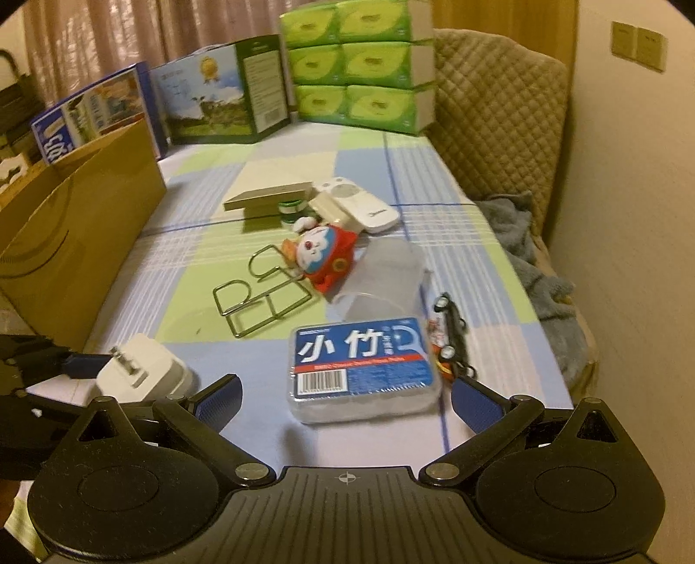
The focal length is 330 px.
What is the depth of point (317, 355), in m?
0.183
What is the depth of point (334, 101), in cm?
51.5
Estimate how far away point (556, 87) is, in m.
0.512
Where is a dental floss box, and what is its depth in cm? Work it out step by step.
Location: (362, 369)
Endpoints: (288, 378), (433, 363)
Apparent span = sqrt((433 - 288)^2 + (378 - 363)^2) = 146 px
Physical span ≈ 8.1 cm
Distance from the camera = focal length * physical span / apparent span = 330 * 8.1 / 146 = 18.3 cm
